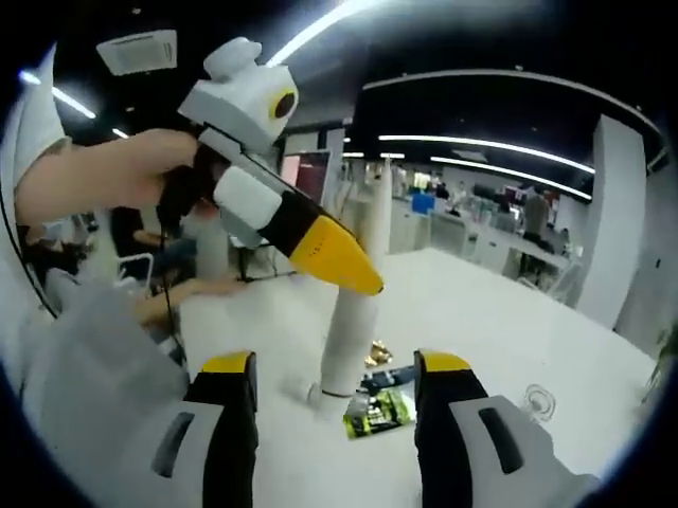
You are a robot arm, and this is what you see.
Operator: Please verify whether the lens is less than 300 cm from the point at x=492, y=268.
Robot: Yep.
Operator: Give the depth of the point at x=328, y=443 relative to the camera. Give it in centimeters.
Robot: 21.1 cm.
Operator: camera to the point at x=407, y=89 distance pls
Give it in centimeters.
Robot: 279.1 cm.
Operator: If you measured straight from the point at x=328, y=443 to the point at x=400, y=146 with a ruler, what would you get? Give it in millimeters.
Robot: 6021 mm.
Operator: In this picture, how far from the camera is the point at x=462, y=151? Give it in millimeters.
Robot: 4413 mm.
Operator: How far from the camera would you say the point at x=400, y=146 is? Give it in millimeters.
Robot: 5129 mm.
